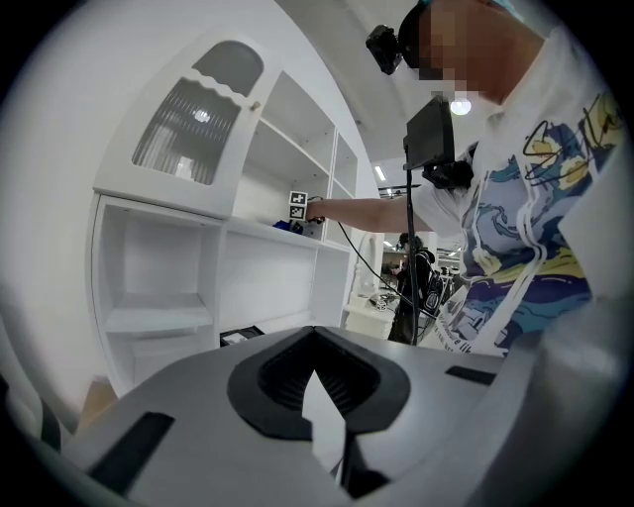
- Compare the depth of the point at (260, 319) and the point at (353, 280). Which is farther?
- the point at (353, 280)
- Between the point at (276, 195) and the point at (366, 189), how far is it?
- 1370 millimetres
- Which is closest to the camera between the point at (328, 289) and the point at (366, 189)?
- the point at (328, 289)
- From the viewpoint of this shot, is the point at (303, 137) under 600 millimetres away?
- nope
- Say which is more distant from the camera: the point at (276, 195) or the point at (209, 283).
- the point at (276, 195)
